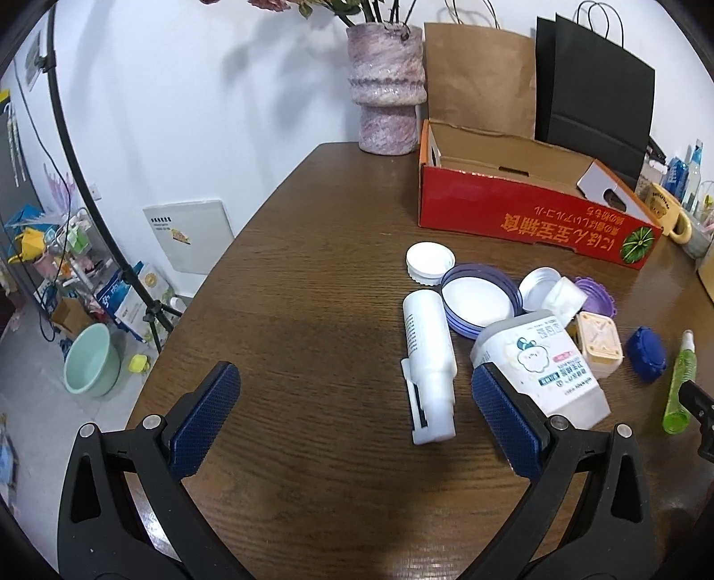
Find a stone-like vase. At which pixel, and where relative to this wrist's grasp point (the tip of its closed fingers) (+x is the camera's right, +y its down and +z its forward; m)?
(385, 89), offset (0.047, -0.328, 0.211)

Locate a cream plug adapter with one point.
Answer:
[598, 343]

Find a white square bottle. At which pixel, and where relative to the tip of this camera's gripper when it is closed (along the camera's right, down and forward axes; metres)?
(544,362), offset (0.101, 0.007, -0.014)

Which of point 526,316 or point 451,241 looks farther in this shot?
point 451,241

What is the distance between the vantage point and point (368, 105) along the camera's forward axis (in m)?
0.370

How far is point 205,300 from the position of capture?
22.4 cm

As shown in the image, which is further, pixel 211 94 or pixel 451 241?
pixel 211 94

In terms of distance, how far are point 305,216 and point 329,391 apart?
0.689ft

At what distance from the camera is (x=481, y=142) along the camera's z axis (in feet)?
1.223

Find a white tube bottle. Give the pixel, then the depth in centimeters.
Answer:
[428, 357], 14.8 centimeters

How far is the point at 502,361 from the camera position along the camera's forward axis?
0.414ft

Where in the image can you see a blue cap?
(646, 352)

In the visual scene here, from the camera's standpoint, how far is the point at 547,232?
23.1 centimetres

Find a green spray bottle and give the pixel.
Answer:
[677,380]

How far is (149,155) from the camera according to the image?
0.617m

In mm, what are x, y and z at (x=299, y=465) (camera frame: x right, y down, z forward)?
(-31, 103, 128)

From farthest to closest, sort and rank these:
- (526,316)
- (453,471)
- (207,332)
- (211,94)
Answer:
(211,94)
(207,332)
(526,316)
(453,471)

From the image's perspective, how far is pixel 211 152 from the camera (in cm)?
59.7

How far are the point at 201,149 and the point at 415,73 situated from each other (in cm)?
57.3

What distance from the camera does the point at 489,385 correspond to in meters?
0.091

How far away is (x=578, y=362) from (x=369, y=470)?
0.432 feet

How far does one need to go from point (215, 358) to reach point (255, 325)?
4.2 centimetres

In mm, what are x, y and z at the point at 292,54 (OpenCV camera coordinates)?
(-127, -466, 405)
